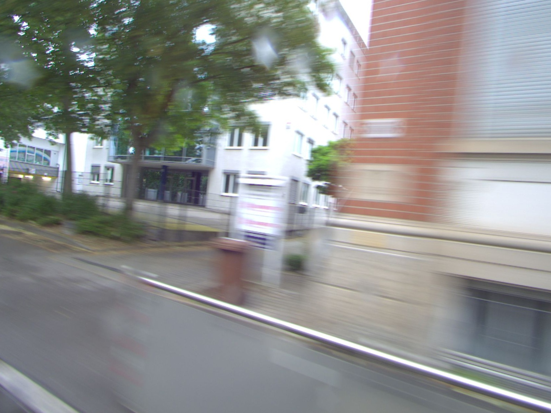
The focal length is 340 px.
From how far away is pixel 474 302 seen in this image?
3442mm

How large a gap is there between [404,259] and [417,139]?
1171mm

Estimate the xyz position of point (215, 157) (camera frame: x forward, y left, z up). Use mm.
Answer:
(25049, 4499, 3470)

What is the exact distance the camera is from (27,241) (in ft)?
25.5

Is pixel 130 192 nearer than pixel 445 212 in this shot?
No

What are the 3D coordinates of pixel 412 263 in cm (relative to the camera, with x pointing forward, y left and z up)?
(336, -132, -53)

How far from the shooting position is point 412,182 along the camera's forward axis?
354 centimetres

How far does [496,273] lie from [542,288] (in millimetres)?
335

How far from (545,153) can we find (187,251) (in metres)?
7.98

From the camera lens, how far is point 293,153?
23965mm

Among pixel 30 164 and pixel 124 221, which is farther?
pixel 30 164

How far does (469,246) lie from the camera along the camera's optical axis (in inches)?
131

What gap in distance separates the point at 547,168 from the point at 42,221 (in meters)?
10.2

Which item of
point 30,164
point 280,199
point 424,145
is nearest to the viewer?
point 424,145

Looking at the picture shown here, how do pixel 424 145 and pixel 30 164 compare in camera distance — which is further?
pixel 30 164

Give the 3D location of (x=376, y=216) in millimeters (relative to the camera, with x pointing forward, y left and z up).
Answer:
(3671, -1067, -104)

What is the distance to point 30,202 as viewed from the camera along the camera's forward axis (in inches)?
379

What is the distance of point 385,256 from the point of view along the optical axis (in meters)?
3.48

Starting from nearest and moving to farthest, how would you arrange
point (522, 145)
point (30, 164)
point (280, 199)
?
point (522, 145) → point (280, 199) → point (30, 164)

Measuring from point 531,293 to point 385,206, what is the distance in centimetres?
149

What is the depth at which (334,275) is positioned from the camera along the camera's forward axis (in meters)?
3.71

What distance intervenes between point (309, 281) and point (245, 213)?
1986 millimetres

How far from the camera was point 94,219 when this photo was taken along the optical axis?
8.40m
